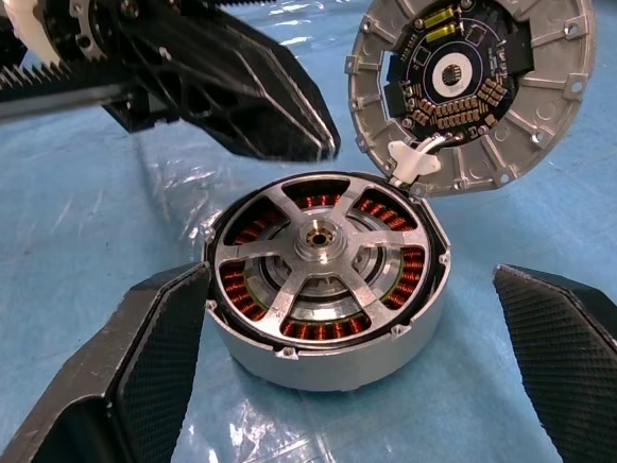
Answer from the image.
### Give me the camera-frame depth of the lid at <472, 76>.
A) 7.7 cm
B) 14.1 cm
B

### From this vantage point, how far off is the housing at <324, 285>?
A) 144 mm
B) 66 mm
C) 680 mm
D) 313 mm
A

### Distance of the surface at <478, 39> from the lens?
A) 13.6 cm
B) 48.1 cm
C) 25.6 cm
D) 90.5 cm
A

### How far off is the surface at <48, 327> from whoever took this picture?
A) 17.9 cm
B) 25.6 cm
A

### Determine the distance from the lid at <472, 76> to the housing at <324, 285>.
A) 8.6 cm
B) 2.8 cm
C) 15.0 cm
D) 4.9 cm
A

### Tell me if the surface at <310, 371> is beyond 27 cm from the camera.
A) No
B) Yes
A

